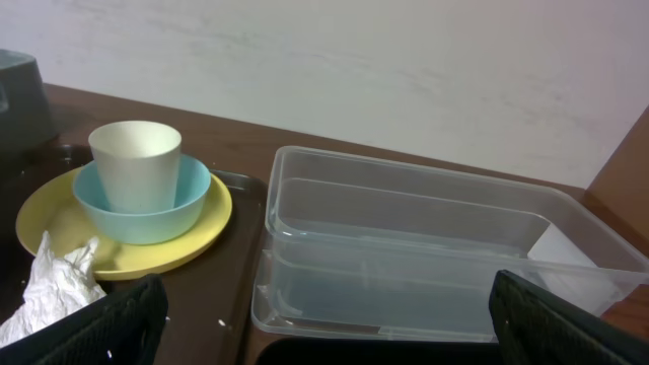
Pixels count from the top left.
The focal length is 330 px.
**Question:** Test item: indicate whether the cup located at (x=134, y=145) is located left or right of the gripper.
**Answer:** Left

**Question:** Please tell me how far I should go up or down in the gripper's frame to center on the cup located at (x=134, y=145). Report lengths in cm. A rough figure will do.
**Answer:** Down: 3 cm

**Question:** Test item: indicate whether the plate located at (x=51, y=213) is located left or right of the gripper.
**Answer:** Left

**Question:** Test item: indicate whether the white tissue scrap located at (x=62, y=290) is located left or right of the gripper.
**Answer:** Left

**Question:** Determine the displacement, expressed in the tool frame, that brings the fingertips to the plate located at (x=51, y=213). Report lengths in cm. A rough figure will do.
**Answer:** Left: 25 cm, down: 8 cm and forward: 19 cm

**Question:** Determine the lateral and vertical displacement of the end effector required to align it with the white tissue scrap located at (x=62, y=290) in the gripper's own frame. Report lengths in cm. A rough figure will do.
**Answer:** Left: 17 cm and down: 9 cm

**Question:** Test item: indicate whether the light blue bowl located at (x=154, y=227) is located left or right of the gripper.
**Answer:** Left

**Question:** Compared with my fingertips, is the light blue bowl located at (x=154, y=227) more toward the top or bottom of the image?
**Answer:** Top

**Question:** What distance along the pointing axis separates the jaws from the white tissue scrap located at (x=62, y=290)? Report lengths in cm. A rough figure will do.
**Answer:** 10 cm

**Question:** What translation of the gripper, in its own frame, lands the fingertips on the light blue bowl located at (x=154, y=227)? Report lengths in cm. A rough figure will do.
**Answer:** Left: 15 cm, down: 9 cm and forward: 17 cm

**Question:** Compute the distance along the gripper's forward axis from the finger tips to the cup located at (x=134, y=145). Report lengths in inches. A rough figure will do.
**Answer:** 9 in

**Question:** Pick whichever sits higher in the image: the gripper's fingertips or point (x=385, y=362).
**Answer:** The gripper's fingertips

